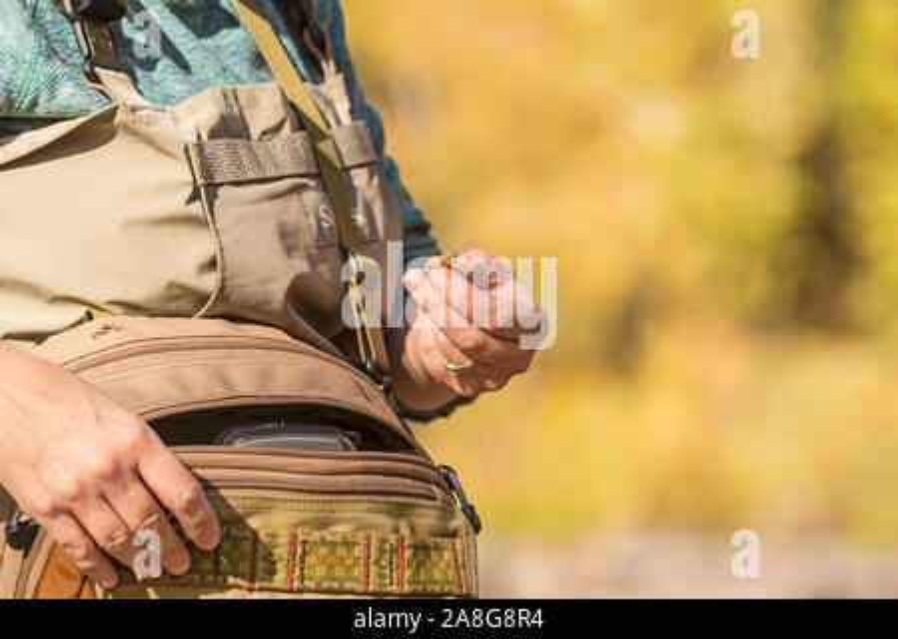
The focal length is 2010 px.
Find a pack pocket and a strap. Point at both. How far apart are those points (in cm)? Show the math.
Pack pocket: pixel (320, 528), depth ≈ 108.6 cm
Strap: pixel (328, 564), depth ≈ 108.4 cm
Gap across the image ≈ 2.0 cm
Depth gap = 108.6 - 108.4 = 0.2 cm
Straight-line distance = √(gap across the image² + depth gap²) = √(2.0² + 0.2²) = 2.0 cm
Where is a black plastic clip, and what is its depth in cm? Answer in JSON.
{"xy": [461, 498], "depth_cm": 119.0}
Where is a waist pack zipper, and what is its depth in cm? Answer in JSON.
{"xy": [198, 348], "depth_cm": 110.4}
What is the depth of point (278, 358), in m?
1.126
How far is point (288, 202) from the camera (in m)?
1.181
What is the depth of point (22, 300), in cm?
110.7
